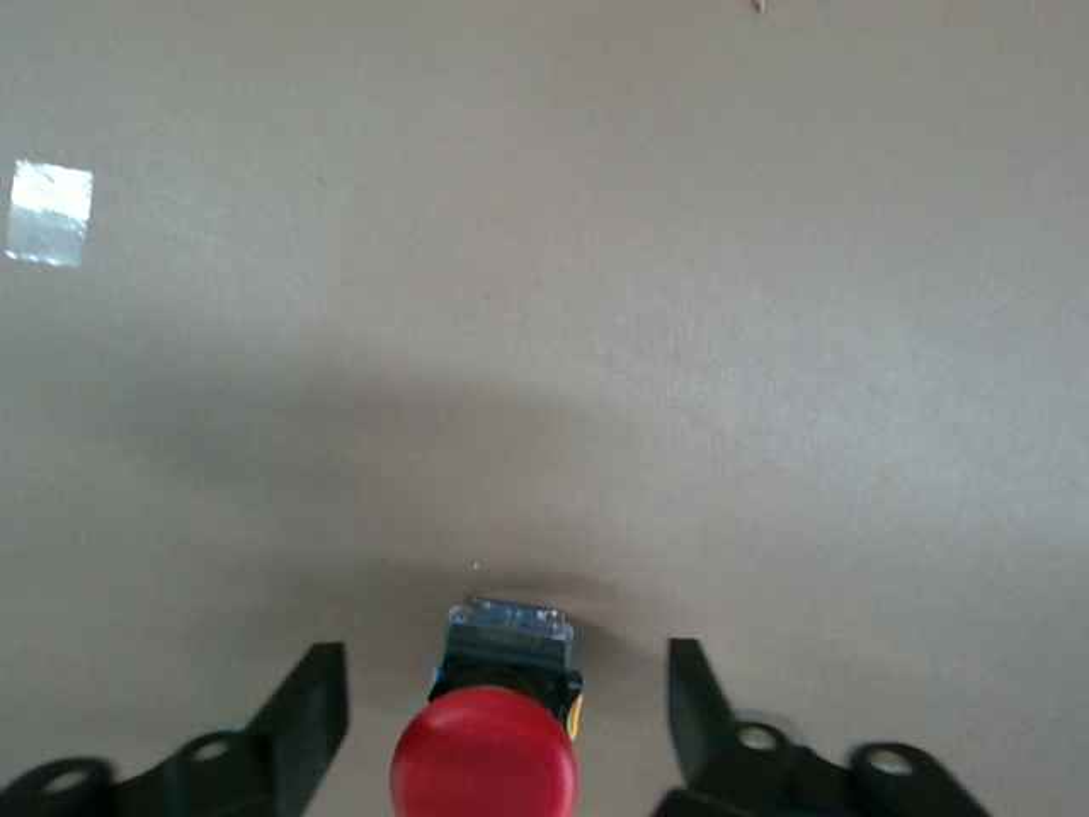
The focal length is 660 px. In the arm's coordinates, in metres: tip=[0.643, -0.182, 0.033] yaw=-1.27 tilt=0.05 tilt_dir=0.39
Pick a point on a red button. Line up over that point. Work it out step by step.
Red button: at (484, 773)
Going straight down, the gripper lands at: (508, 665)
Gap right in the picture ≈ -0.004 m
Gap up in the picture ≈ -0.009 m
Picture right, in the arm's axes = (cos(yaw), sin(yaw)) = (cos(-1.27), sin(-1.27)) = (0.296, -0.955)
Picture up, in the arm's axes = (-sin(yaw), cos(yaw)) = (0.955, 0.296)
Move = gap right · picture right + gap up · picture up = -0.004 · (0.296, -0.955) + (-0.009) · (0.955, 0.296) = (-0.010, 0.001) m
New position = tip + move = (0.643, -0.182) + (-0.010, 0.001) = (0.633, -0.181) m
Length of the move = √((-0.010)² + 0.001²) = 0.010 m
Lined up before the move (within 0.02 m)? 0.010 < 0.02, so yes
